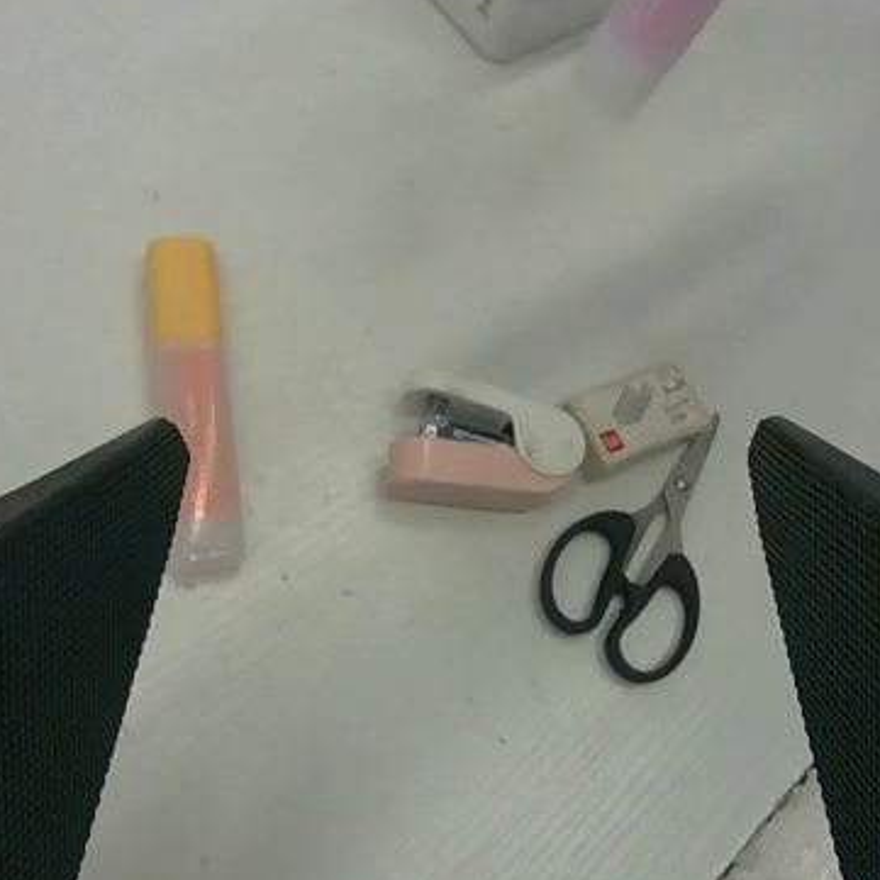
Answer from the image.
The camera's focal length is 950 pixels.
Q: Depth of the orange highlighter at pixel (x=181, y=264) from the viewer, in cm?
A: Roughly 32.8 centimeters.
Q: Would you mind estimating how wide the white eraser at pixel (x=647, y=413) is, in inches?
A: I'd put it at 1.2 inches.
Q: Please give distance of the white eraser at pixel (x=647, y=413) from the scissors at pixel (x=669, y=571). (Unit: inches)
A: Around 2.3 inches, point to point.
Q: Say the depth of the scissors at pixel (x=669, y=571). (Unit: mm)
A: Roughly 343 millimeters.
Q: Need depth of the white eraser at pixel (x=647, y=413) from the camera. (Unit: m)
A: The camera is 0.363 meters from the white eraser at pixel (x=647, y=413).
